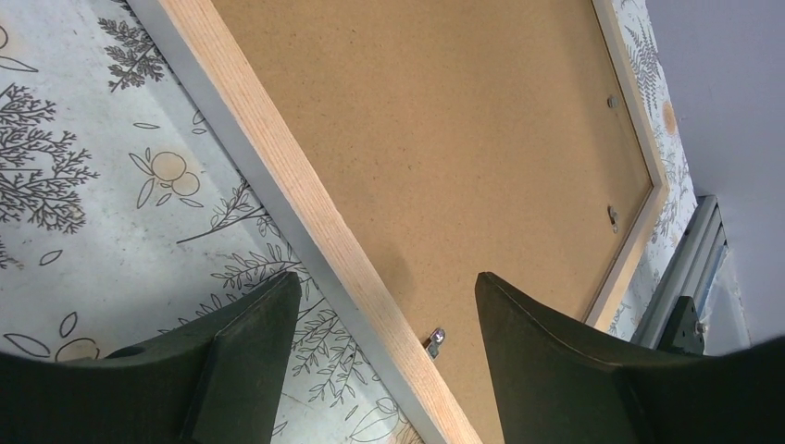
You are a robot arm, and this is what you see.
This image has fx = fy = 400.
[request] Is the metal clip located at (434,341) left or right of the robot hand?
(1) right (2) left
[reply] (1) right
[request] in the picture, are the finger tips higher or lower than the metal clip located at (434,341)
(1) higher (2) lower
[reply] (1) higher
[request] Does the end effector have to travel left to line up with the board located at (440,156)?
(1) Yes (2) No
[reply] (2) No
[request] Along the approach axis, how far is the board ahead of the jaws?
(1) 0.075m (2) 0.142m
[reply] (1) 0.075m
